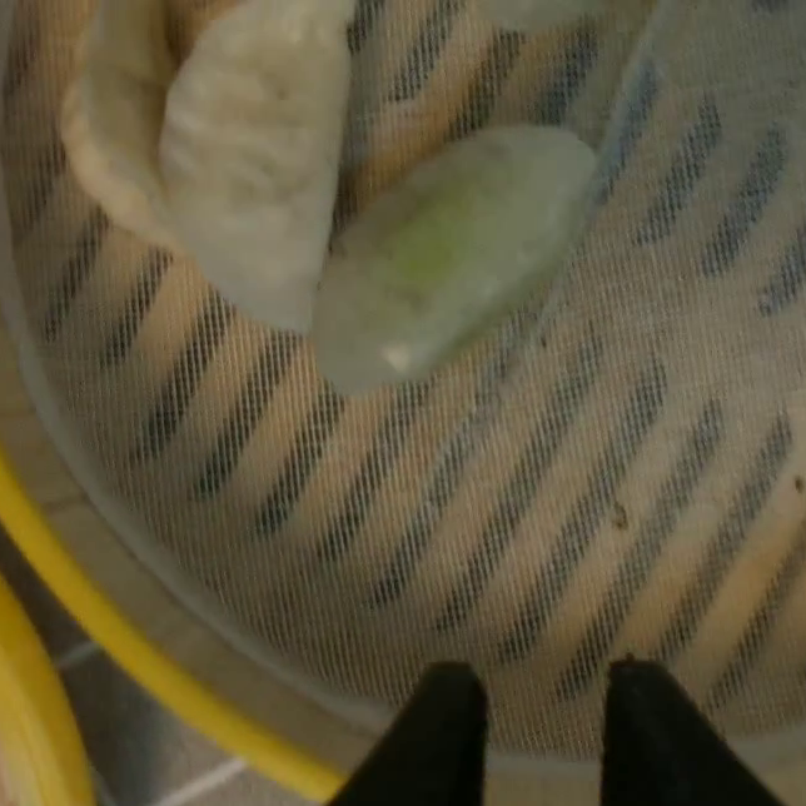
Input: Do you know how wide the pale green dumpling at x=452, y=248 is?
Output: 0.030 m
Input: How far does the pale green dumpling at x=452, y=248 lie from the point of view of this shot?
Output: 0.205 m
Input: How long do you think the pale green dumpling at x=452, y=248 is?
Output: 0.063 m
